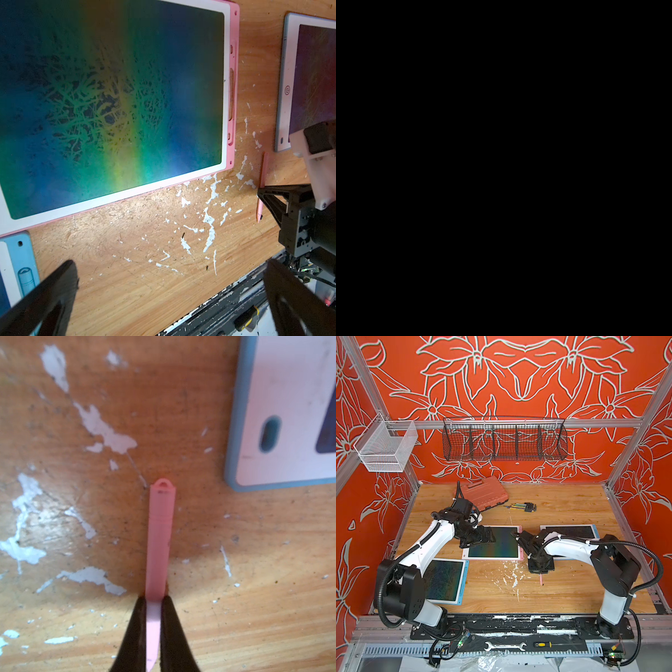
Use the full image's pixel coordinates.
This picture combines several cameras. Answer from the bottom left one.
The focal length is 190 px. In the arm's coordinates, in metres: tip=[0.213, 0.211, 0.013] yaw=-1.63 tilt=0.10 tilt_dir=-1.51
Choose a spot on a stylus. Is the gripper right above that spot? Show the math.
Stylus: pixel (160, 540)
Where the gripper would land: (156, 608)
Offset right in the picture ≈ 0.002 m
Offset up in the picture ≈ 0.041 m
Picture right, in the arm's axes = (cos(yaw), sin(yaw)) = (cos(-1.63), sin(-1.63)) = (-0.059, -0.998)
Picture up, in the arm's axes = (-sin(yaw), cos(yaw)) = (0.998, -0.059)
Move = offset right · picture right + offset up · picture up = 0.002 · (-0.059, -0.998) + 0.041 · (0.998, -0.059) = (0.041, -0.004) m
Goal = tip + move = (0.213, 0.211) + (0.041, -0.004) = (0.254, 0.207) m
Distance to move = √(0.041² + (-0.004)²) = 0.041 m
Lined up (within 0.02 m)? 0.041 ≥ 0.02, so no
